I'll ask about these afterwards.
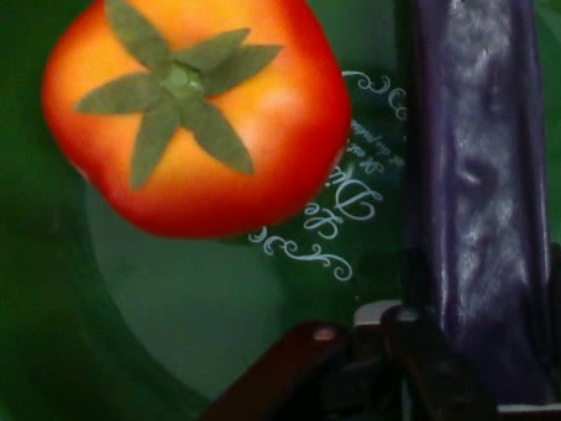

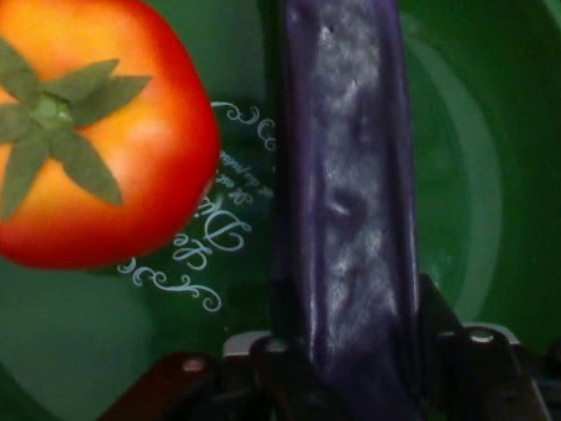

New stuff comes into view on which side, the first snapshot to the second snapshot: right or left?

right

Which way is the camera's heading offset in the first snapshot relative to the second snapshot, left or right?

left

